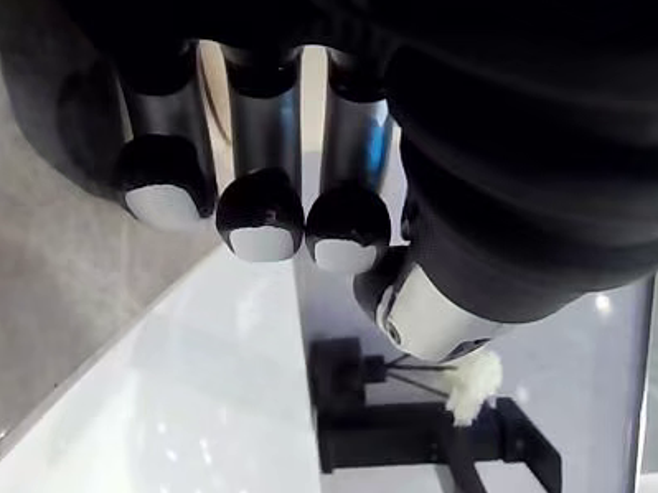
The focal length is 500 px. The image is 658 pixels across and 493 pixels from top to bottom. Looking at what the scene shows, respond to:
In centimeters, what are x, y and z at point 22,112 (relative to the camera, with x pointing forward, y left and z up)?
(7.8, 4.9, 2.1)

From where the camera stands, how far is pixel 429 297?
0.291ft

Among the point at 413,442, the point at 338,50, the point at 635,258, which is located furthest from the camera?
the point at 413,442

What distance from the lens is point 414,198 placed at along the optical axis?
0.076 metres

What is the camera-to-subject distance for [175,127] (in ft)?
0.346

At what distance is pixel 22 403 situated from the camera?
6.8 cm

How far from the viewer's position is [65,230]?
86 mm

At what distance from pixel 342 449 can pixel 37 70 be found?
0.363 metres

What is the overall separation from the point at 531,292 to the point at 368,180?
0.049 metres

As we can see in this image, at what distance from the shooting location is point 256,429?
33.3cm

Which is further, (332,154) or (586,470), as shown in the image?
(586,470)

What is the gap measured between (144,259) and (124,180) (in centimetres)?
2.1

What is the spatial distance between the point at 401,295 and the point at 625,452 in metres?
0.514

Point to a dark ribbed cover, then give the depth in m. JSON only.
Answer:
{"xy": [543, 104], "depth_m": 0.055}

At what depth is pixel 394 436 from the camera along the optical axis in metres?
0.385

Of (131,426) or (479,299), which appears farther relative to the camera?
(131,426)

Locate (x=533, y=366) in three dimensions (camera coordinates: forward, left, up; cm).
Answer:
(46.7, -19.0, -11.3)

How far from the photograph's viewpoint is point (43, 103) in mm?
83
